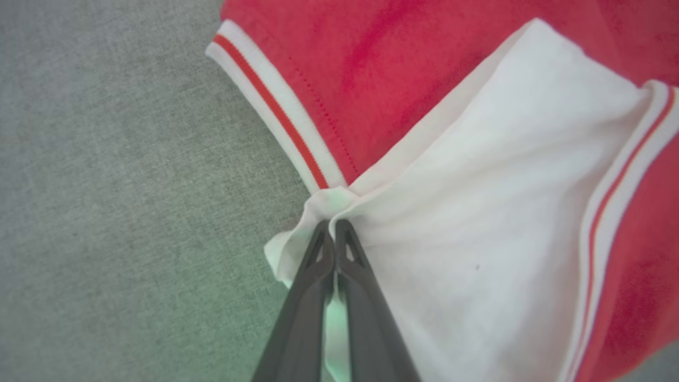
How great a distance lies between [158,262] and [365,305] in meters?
0.089

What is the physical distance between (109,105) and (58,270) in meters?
0.074

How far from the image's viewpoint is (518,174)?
0.098m

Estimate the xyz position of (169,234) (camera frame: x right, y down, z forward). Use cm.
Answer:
(-6.9, 1.3, 10.3)

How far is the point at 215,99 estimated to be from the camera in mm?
101

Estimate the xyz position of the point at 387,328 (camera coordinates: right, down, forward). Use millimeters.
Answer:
(11, 29, 60)

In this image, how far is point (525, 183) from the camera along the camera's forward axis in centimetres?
9.8

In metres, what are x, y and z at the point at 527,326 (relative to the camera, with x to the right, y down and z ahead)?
(0.076, 0.050, 0.102)

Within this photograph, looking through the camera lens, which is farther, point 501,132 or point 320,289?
point 501,132

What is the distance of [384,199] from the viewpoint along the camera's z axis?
0.095m

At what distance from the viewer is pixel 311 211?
0.097 m

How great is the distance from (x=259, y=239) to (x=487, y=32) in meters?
0.120

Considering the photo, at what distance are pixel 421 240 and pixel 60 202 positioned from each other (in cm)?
15.1

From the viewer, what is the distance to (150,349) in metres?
0.106

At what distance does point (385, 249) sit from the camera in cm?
10.1

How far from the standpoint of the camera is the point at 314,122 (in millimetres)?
97

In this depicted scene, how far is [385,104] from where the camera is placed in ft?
0.326

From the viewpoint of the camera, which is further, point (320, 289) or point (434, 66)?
point (434, 66)

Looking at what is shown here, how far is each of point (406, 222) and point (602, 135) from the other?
8.5 centimetres

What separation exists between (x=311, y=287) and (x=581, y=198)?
11.0 cm
